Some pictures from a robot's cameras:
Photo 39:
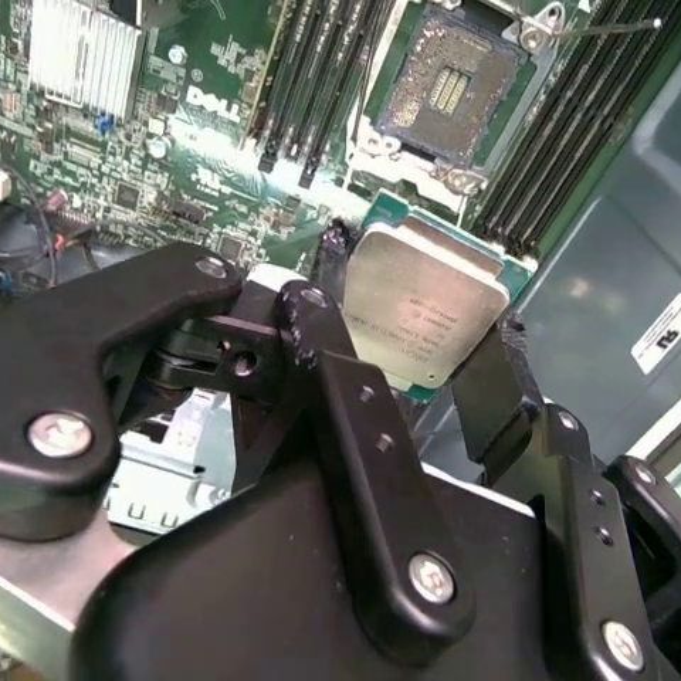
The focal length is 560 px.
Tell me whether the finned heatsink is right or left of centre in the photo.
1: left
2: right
1

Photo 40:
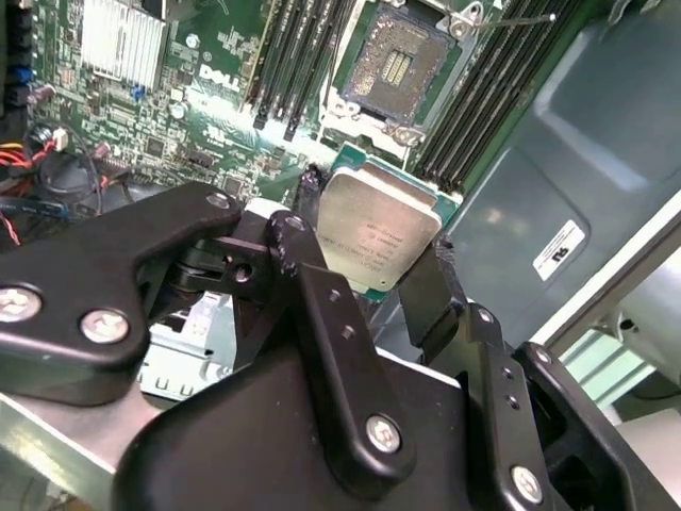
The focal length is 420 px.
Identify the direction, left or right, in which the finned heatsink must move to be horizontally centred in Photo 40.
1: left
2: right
2

